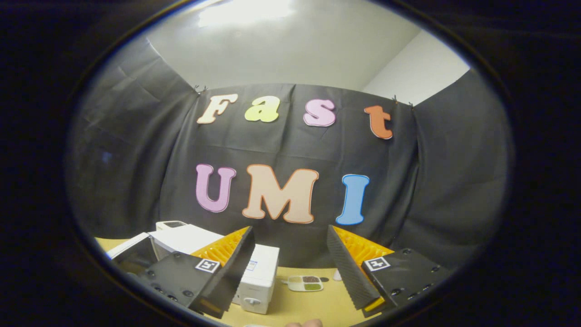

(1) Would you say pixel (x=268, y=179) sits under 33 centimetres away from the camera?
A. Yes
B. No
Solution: B
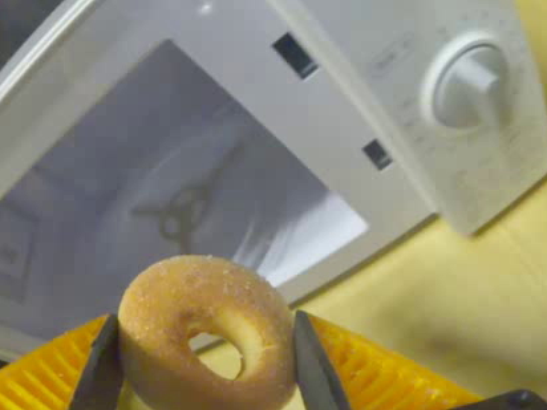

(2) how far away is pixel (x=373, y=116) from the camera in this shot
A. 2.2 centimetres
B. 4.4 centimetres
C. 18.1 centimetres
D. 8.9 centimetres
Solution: C
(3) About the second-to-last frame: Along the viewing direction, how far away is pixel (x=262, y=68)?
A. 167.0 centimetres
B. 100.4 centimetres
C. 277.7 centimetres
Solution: A
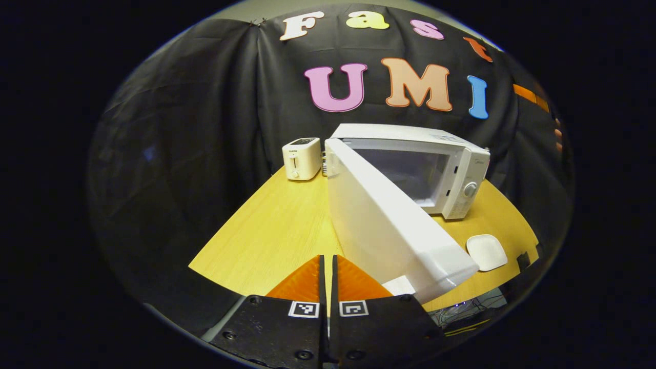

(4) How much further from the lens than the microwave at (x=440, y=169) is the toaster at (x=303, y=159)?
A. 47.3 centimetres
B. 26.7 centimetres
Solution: B
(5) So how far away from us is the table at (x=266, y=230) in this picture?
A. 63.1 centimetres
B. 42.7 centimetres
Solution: B
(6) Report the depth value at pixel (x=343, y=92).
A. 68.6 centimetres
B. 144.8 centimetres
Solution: A
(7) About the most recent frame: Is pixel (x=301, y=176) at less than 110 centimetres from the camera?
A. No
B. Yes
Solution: B
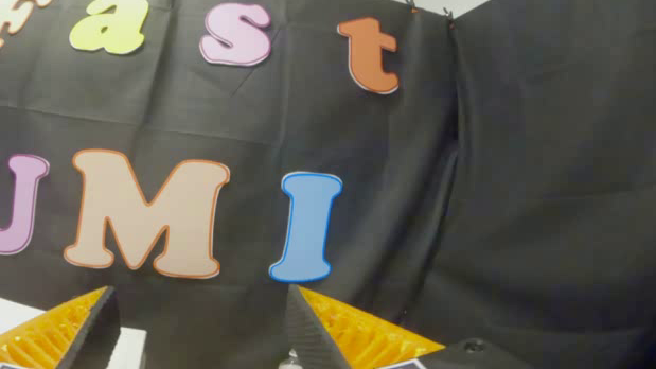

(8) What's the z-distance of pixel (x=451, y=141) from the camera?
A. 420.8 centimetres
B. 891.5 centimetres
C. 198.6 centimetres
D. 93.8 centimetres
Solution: D
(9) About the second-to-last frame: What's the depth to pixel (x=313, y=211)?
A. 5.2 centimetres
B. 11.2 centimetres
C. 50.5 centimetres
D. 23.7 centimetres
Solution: C
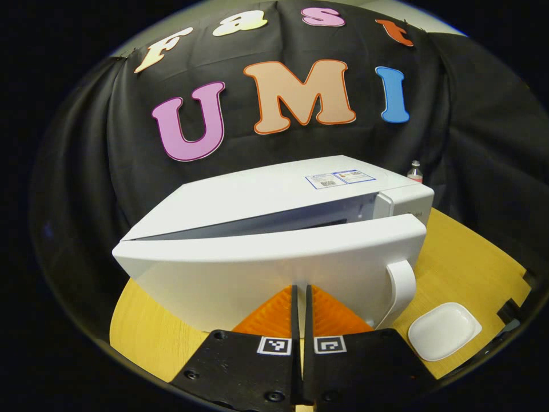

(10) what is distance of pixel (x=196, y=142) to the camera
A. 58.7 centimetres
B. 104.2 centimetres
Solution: A
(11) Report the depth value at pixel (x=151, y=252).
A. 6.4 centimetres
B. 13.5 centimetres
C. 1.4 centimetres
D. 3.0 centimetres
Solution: B
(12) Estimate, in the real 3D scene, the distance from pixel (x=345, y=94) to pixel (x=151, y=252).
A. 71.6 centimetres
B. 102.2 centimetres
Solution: A
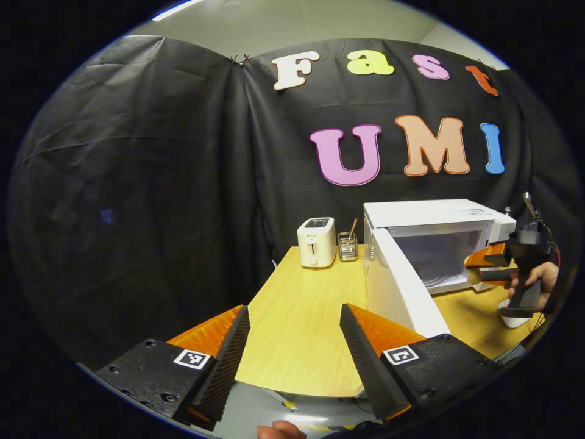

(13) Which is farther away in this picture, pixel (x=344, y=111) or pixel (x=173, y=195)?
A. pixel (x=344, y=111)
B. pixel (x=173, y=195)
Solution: A
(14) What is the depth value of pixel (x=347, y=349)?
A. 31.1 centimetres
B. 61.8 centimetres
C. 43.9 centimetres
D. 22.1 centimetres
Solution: A
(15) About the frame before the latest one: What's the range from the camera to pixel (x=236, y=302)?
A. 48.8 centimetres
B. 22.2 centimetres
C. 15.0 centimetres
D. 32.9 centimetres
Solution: C
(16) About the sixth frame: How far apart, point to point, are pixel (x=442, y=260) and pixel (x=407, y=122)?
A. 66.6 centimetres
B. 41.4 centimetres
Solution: A
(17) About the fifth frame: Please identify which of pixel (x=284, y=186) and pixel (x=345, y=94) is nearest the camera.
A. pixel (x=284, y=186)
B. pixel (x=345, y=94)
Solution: A
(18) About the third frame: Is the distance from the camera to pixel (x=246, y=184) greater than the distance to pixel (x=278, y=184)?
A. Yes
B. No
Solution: A
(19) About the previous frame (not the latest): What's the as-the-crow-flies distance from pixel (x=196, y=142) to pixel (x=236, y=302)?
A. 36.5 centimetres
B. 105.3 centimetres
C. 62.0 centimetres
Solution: C
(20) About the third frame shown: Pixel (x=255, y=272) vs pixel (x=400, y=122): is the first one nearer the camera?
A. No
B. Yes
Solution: B
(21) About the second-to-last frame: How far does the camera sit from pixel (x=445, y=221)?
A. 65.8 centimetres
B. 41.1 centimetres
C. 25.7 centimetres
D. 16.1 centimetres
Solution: B
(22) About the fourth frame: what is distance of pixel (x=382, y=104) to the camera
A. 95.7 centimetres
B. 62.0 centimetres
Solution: A
